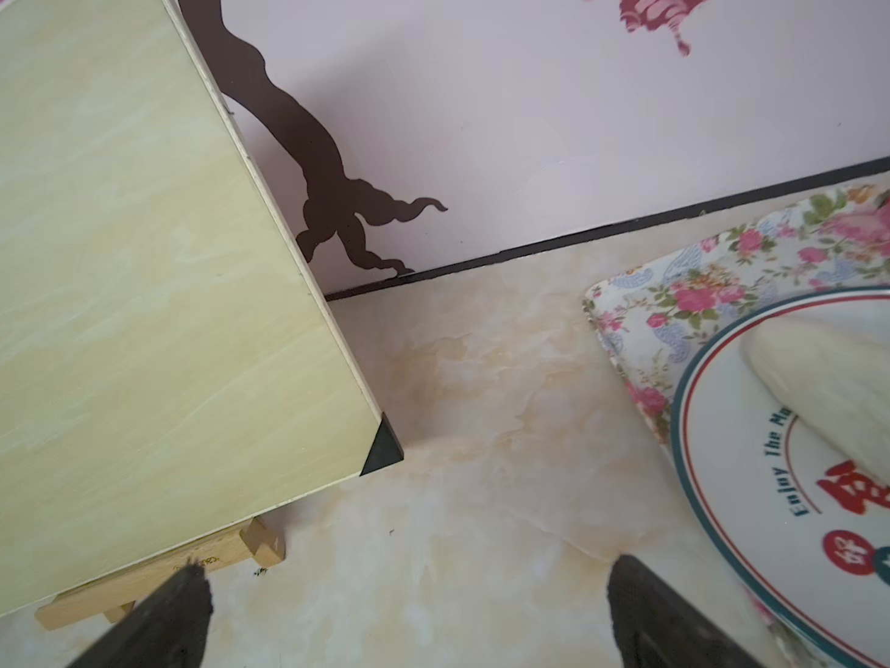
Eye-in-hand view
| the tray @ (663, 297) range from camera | 32.5 centimetres |
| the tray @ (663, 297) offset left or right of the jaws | right: 19.9 centimetres |
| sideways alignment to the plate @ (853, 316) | right: 25.4 centimetres |
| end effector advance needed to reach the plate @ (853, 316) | 15.9 centimetres |
